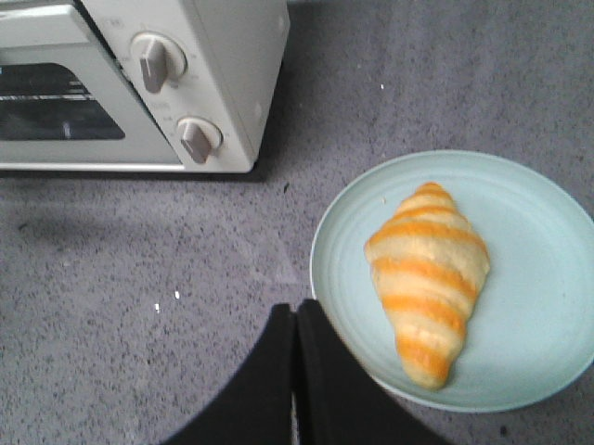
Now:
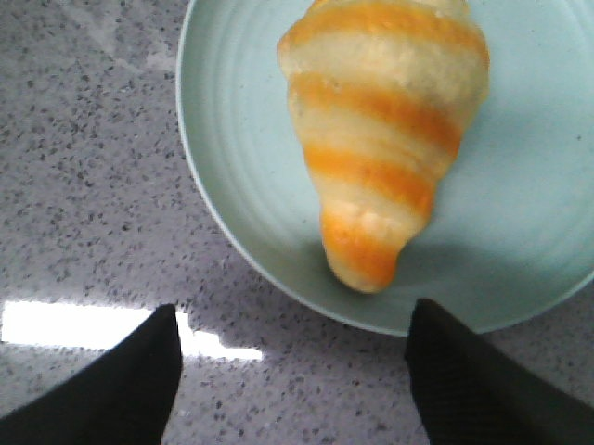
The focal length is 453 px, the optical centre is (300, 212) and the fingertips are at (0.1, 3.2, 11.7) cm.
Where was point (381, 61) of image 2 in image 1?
[418, 248]
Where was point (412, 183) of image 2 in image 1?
[446, 312]
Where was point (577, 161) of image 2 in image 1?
[566, 309]
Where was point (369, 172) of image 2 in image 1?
[419, 306]
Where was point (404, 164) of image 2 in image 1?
[439, 301]
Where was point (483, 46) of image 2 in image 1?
[479, 241]
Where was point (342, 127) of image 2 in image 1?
[401, 282]
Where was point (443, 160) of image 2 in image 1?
[464, 301]
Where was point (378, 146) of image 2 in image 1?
[422, 292]
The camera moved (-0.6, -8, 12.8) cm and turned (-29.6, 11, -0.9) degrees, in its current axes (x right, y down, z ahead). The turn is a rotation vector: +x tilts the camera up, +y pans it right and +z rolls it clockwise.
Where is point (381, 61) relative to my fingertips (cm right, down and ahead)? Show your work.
In image 1: (418, 248)
Lens distortion: small
Without the rotation = (418, 248) rotated by (29.6, -11, 0.9) degrees = (335, 4)
Disparity in y = 4 - 61 = -57 px
Pixels from centre = 4 - 212 = -208 px
Depth = (focal length * move down - pixels from centre * move ahead) / disparity = (453 * (-8) - (-208) * 12.8) / (-57) = (-3624 - (-2662.4)) / (-57) = -961.6 / (-57) = 16.9 cm
Right of the camera = (x - centre x) * depth / focal length = (381 - 300) * 16.9 / 453 = 3.0 cm
Down from the camera = (y - centre y) * depth / focal length = (61 - 212) * 16.9 / 453 = -5.6 cm
Offset = (right, down, depth) - fingertips = (3.0, -5.6, 16.9) - (0.1, 3.2, 11.7) = (2.9, -8.8, 5.2) cm
Would the fingertips close on that exact spot? no
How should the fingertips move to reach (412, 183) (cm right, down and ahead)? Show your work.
In image 1: (446, 312)
Lens distortion: small
Without the rotation = (446, 312) rotated by (29.6, -11, 0.9) degrees = (355, 74)
Disparity in y = 74 - 183 = -109 px
Pixels from centre = 74 - 212 = -138 px
Depth = (focal length * move down - pixels from centre * move ahead) / disparity = (453 * (-8) - (-138) * 12.8) / (-109) = (-3624 - (-1766.4)) / (-109) = -1857.6 / (-109) = 17.0 cm
Right of the camera = (x - centre x) * depth / focal length = (412 - 300) * 17.0 / 453 = 4.2 cm
Down from the camera = (y - centre y) * depth / focal length = (183 - 212) * 17.0 / 453 = -1.1 cm
Offset = (right, down, depth) - fingertips = (4.2, -1.1, 17.0) - (0.1, 3.2, 11.7) = (4.1, -4.3, 5.3) cm
Would the fingertips close on that exact spot? no
